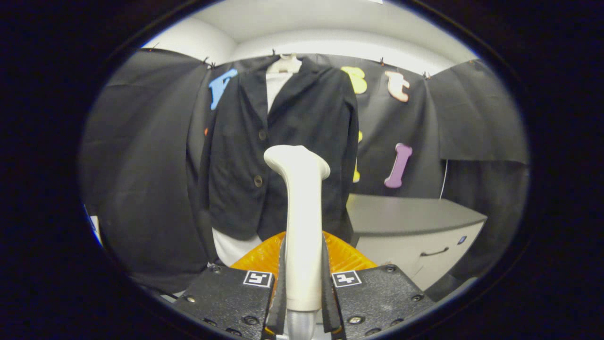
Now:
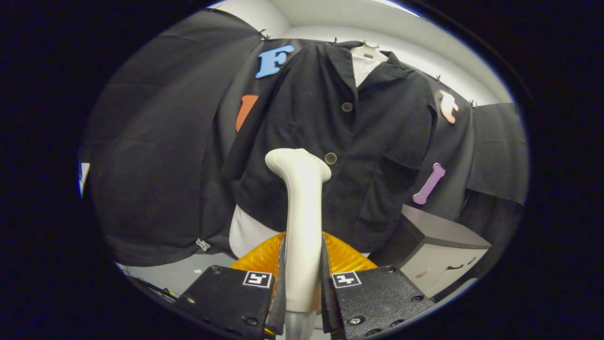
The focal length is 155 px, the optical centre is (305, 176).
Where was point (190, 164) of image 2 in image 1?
[178, 200]
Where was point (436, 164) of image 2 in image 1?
[398, 145]
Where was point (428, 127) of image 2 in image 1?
[344, 125]
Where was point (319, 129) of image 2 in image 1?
[245, 159]
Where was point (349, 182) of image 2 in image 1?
[277, 196]
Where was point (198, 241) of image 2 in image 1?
[208, 264]
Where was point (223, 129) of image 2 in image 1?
[196, 164]
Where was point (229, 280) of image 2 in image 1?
on the gripper
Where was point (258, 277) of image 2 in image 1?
on the gripper
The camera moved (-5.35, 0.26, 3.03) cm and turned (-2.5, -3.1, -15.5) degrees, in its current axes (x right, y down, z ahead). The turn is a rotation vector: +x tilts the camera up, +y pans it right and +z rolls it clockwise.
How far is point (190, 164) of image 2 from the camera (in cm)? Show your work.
In image 1: (178, 200)
Lens distortion: too large to triangulate
Depth ≈ 30.7 cm
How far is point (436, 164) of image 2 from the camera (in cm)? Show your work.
In image 1: (398, 145)
Lens distortion: too large to triangulate
Depth ≈ 27.5 cm
